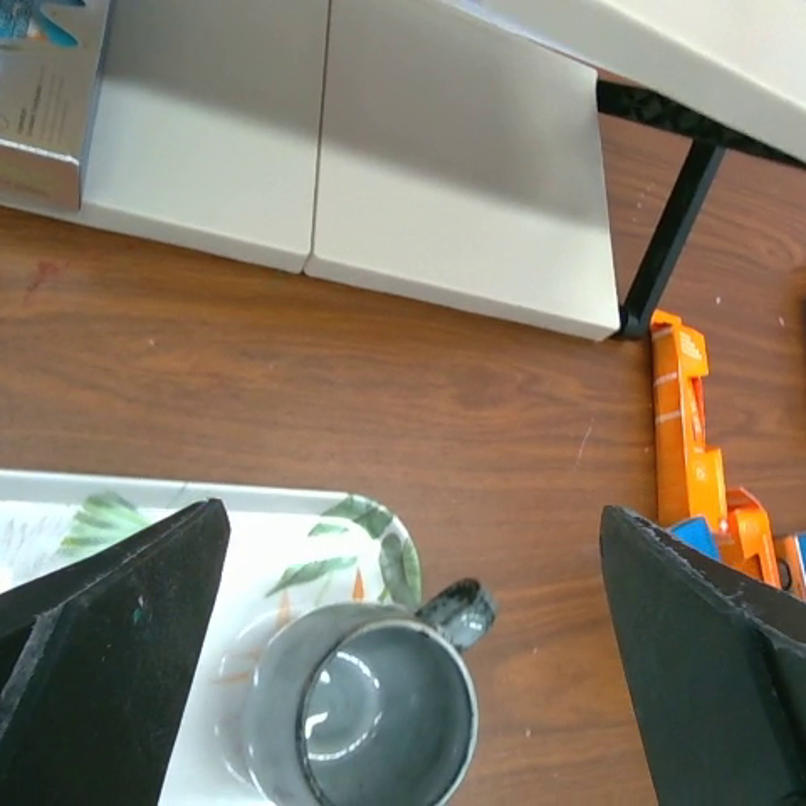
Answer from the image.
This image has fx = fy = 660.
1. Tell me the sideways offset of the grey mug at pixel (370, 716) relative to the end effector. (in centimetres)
Roughly 3.1 centimetres left for the grey mug at pixel (370, 716).
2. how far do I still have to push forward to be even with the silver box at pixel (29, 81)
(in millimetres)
Approximately 225 millimetres.
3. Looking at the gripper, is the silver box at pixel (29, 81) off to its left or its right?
I'd say left.
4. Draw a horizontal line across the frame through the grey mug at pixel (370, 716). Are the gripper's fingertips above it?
Yes.
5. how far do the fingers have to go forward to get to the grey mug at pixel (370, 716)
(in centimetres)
That'd be 2.5 centimetres.
